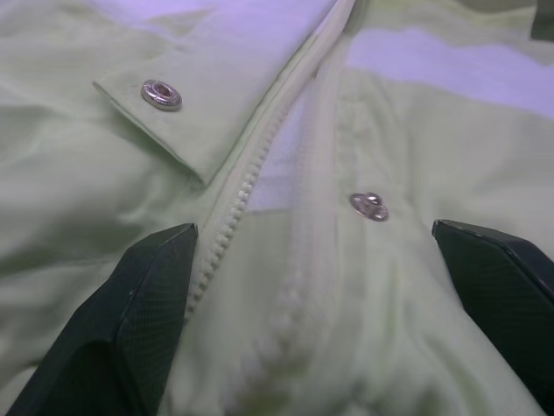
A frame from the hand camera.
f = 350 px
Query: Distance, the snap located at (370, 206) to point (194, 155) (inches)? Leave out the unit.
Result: 2.1
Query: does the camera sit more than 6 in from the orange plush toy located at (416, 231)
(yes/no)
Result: orange plush toy not visible
